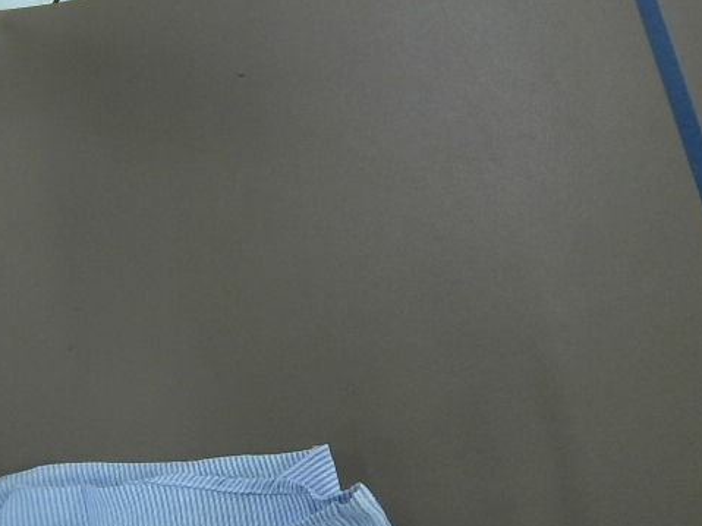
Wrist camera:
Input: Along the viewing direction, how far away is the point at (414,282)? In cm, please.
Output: 33.5 centimetres.
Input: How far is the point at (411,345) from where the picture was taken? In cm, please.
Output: 32.7 centimetres.
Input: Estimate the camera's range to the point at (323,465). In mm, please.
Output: 313 millimetres.
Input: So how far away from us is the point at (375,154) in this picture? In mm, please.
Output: 357 millimetres.
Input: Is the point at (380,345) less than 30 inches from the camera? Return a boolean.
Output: True
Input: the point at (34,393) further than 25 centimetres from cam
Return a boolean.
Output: True
